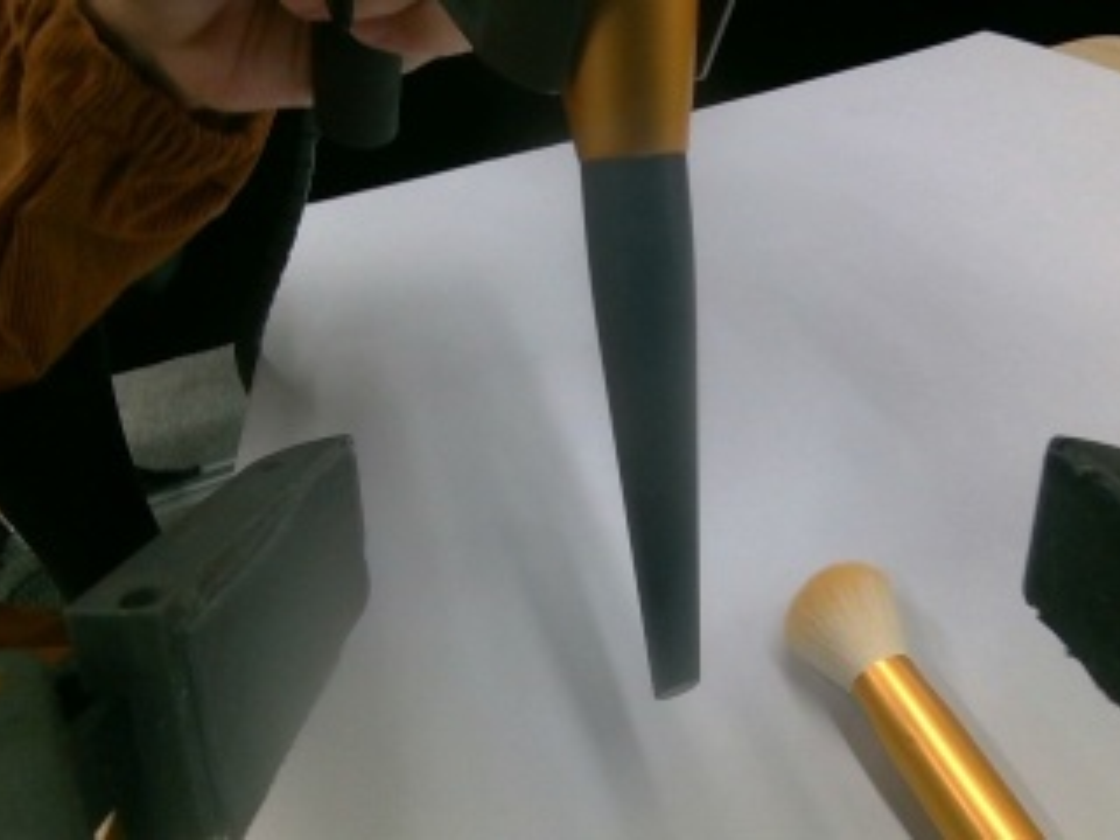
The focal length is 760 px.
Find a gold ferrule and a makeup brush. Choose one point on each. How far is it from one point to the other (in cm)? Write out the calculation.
Gold ferrule: pixel (960, 792), depth ≈ 15.4 cm
Makeup brush: pixel (845, 628), depth ≈ 17.8 cm
Gap in the image plane ≈ 3.2 cm
Depth gap = 17.8 − 15.4 = 2.4 cm
Straight-line distance = √(gap in the image plane² + depth gap²) = √(3.2² + 2.4²) = 4.0 cm
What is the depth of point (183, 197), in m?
0.25
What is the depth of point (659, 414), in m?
0.12
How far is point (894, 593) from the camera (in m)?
0.19
